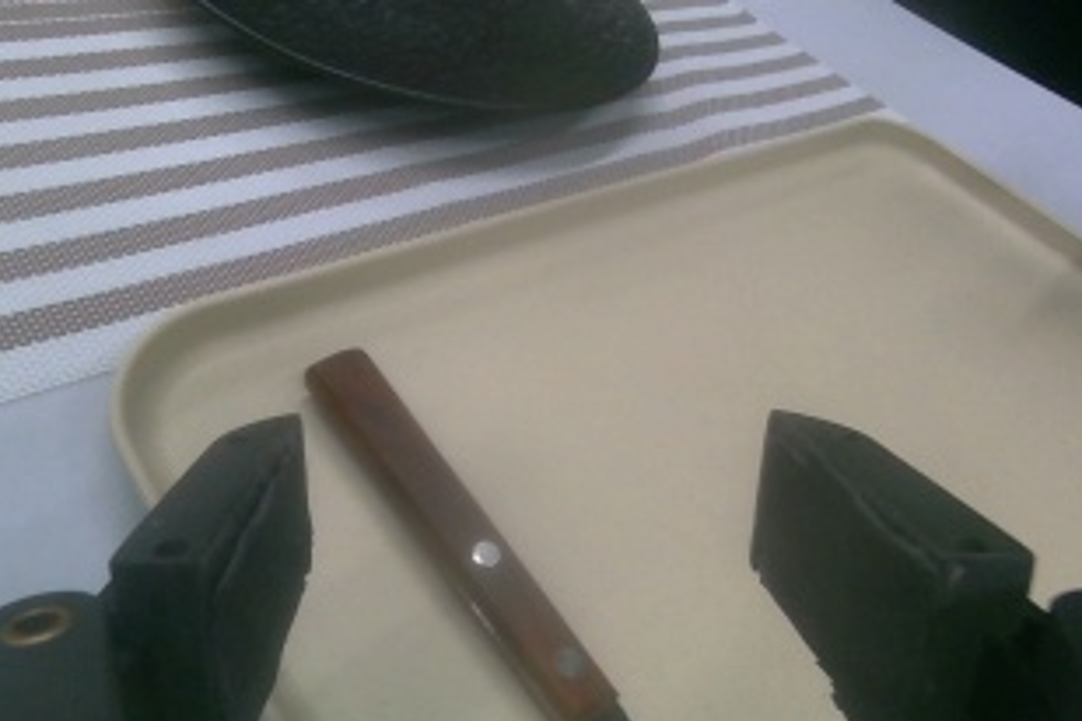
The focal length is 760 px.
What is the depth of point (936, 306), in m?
0.278
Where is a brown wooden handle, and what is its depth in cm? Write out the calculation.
Pixel: (463, 533)
Edges: (329, 358), (594, 719)
Apparent size = √((594 − 329)² + (719 − 358)²) = 448 px
Physical size ≈ 9.7 cm
Distance = focal length × physical size ÷ apparent size = 760 × 9.7 ÷ 448 = 16.5 cm
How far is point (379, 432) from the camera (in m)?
0.170
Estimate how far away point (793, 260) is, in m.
0.273
